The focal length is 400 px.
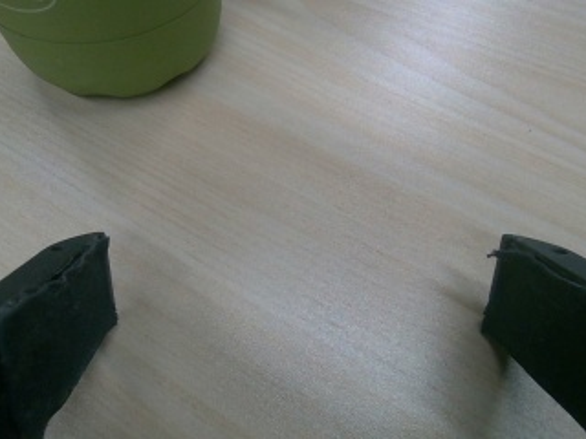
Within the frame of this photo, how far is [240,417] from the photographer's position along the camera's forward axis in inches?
3.46

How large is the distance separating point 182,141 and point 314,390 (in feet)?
0.262

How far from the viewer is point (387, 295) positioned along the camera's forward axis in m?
0.104

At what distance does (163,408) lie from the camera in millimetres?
87

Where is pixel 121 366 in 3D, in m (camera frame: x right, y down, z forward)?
(-0.040, 0.035, 0.090)

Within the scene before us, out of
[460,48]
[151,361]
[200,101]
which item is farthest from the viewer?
[460,48]

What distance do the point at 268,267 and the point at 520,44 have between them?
5.03 inches

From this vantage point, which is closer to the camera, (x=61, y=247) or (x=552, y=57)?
(x=61, y=247)

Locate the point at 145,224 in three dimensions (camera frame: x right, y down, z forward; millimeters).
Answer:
(-41, 1, 107)

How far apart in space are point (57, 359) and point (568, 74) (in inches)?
6.90

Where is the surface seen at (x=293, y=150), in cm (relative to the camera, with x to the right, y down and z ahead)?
(0.0, -2.1, 12.2)

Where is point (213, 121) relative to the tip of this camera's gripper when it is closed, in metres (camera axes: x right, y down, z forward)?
(-0.026, -0.038, 0.013)

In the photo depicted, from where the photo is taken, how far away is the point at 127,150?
0.118 m

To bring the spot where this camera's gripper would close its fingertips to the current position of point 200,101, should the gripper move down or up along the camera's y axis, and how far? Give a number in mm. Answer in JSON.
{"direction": "up", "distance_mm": 45}

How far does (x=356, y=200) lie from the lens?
0.381 feet

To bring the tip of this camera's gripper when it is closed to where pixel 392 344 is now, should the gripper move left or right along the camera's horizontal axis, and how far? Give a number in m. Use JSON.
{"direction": "right", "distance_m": 0.024}

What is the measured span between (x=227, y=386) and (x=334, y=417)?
25mm

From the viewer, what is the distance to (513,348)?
82 millimetres

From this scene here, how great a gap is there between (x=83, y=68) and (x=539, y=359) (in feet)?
0.425

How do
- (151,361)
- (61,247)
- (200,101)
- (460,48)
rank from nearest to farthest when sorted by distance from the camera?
(61,247), (151,361), (200,101), (460,48)

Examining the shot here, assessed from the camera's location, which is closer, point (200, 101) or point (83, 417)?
point (83, 417)

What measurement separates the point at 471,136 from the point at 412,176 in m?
0.026

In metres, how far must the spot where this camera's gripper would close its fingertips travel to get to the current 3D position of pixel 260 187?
0.019

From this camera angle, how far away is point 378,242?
4.35 inches

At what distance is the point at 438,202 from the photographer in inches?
4.65

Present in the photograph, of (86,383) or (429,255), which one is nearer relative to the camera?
(86,383)

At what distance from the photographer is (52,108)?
0.123 m
